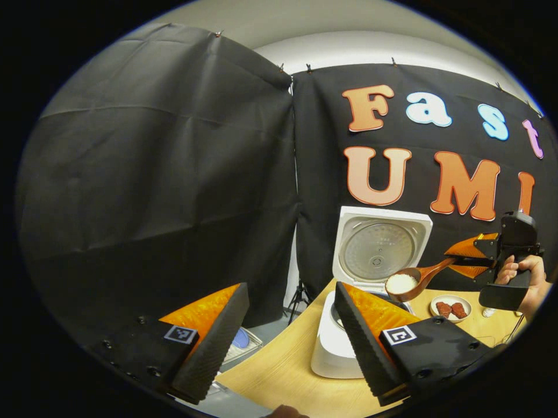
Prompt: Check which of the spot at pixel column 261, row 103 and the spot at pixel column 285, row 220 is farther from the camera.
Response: the spot at pixel column 285, row 220

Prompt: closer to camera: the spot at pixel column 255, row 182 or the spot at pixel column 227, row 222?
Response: the spot at pixel column 227, row 222

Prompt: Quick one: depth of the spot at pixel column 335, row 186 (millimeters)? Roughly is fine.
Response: 990 millimeters

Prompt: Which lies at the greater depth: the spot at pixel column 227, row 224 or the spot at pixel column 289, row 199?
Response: the spot at pixel column 289, row 199

